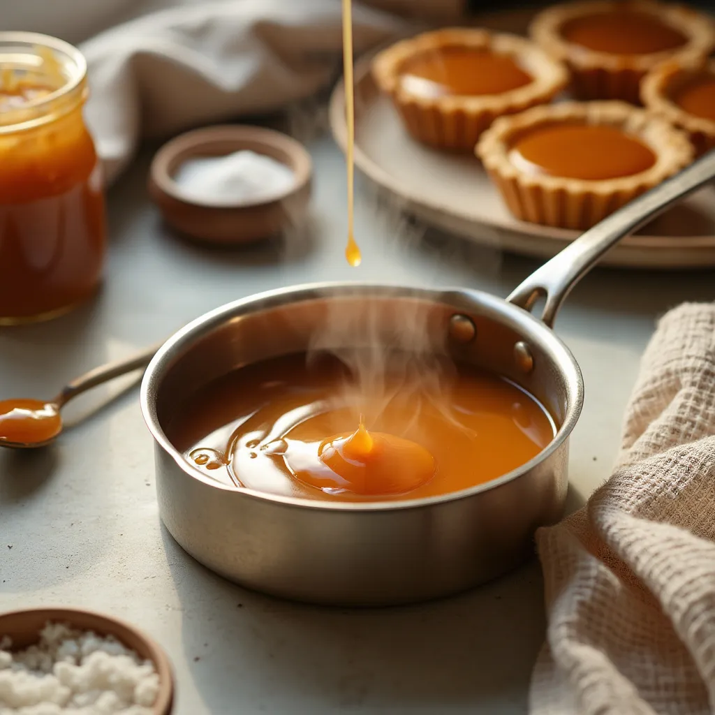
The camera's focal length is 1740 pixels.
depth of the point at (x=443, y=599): 52 cm
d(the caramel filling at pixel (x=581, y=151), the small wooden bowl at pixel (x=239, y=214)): 14 cm
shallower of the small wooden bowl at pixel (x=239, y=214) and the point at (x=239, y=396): The point at (x=239, y=396)
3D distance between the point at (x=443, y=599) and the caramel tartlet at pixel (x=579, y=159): 25 cm
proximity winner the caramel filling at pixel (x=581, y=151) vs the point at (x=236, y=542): The point at (x=236, y=542)
